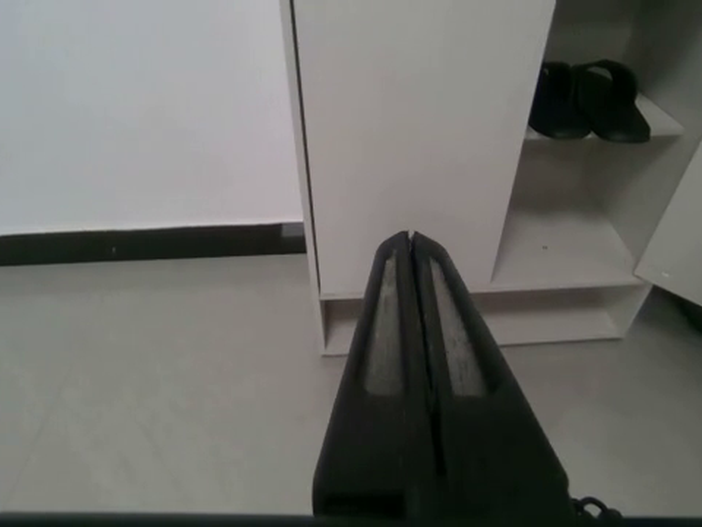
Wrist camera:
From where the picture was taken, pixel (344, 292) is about 72.1 cm away.
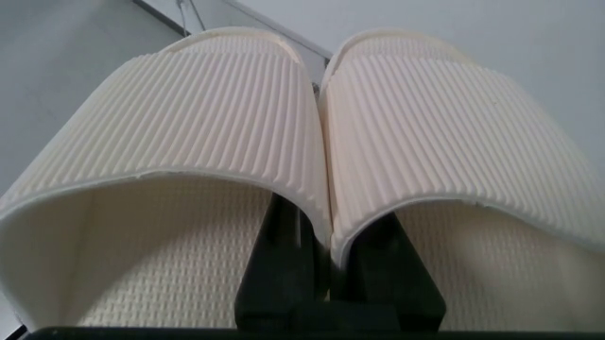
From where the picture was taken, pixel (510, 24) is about 35.7 cm away.
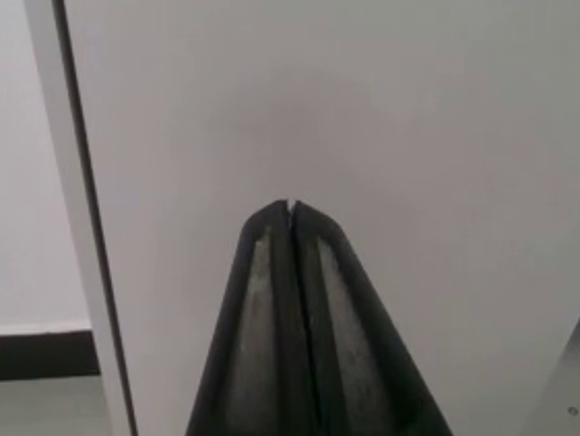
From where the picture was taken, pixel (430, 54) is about 25.3 cm away.
